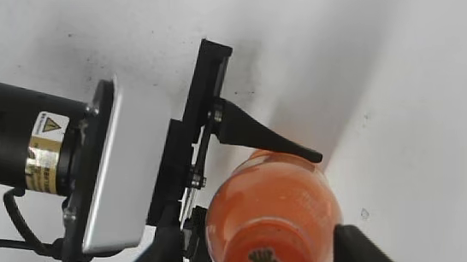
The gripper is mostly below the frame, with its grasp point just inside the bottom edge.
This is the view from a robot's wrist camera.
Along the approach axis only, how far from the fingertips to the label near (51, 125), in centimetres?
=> 10.6 cm
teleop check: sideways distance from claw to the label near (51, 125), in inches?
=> left: 4.0 in
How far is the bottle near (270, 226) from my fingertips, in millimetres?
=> 11 mm
